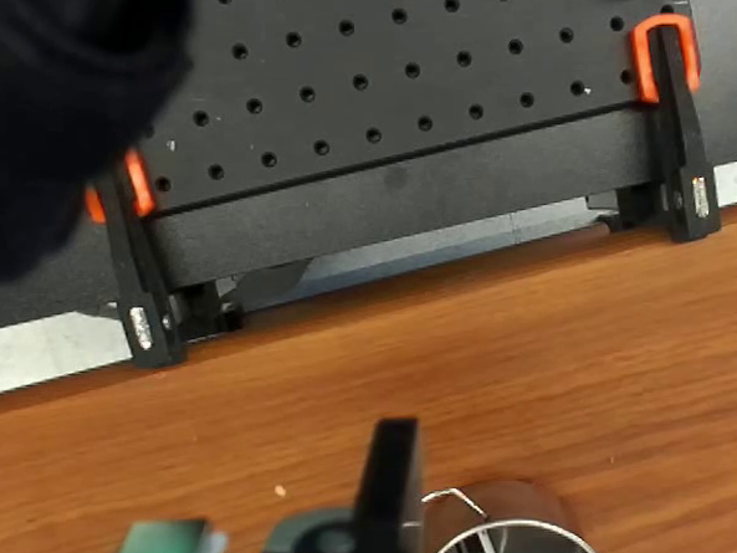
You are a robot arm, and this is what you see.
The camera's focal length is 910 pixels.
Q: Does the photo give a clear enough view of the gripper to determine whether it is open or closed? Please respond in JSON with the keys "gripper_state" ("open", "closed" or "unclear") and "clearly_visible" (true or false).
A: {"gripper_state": "unclear", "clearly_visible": false}
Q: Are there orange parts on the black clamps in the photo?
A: Yes, there are.
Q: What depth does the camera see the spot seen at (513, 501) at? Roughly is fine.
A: Roughly 414 mm
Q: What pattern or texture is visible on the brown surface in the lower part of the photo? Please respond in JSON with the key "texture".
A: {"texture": "wood grain"}
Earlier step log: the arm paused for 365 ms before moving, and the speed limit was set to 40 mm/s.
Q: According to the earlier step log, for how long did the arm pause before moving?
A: The arm paused for 365 ms before moving.
